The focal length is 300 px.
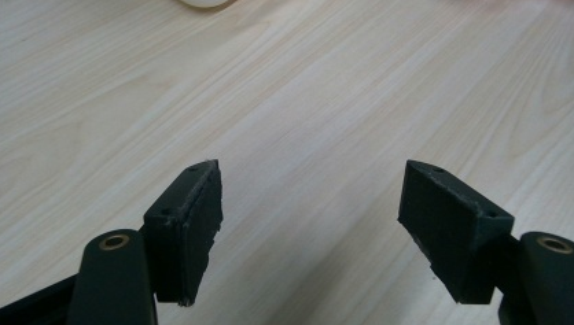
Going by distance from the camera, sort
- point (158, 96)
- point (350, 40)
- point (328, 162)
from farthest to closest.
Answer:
point (350, 40), point (158, 96), point (328, 162)

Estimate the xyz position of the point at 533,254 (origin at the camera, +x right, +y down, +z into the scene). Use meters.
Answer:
(0.050, 0.019, 0.060)

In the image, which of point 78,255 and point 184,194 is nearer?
point 184,194

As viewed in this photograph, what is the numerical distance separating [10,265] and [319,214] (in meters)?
0.14

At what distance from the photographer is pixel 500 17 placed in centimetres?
20.7

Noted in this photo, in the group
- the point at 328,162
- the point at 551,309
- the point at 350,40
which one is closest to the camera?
the point at 551,309

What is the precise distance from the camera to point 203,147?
0.16 m

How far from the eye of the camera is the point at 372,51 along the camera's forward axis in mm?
192

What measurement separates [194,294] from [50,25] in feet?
0.77

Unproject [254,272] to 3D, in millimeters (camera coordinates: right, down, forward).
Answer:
(-14, 48, 130)

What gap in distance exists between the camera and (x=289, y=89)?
17.7 cm

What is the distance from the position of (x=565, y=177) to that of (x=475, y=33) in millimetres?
108

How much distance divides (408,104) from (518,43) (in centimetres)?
9.7

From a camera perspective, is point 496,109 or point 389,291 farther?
point 496,109

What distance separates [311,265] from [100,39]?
0.20 metres

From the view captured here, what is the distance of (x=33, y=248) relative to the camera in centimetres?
13.5

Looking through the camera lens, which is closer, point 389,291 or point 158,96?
point 389,291

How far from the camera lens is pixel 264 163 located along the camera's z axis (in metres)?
0.15

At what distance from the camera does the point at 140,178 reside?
0.15 metres

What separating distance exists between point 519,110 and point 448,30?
0.07 metres

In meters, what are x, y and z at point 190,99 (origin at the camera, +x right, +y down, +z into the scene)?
(-0.057, -0.037, 0.175)

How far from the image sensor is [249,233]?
0.451 ft

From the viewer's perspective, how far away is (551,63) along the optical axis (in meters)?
0.19
